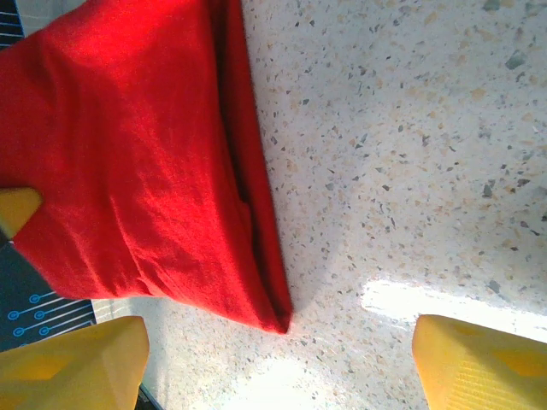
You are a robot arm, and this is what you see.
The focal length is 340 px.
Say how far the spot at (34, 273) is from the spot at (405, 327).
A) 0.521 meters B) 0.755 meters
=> B)
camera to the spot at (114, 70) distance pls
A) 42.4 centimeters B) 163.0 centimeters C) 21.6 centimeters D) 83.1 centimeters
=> C)
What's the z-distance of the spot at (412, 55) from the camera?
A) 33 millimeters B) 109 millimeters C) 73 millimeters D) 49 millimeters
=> B)
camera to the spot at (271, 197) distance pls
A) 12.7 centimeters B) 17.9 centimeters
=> B)
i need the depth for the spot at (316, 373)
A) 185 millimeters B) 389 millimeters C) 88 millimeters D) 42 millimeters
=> A)
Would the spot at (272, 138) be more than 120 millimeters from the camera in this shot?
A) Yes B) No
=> A)
